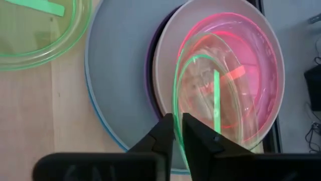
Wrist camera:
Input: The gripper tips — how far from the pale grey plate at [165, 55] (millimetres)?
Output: Approximately 82 millimetres
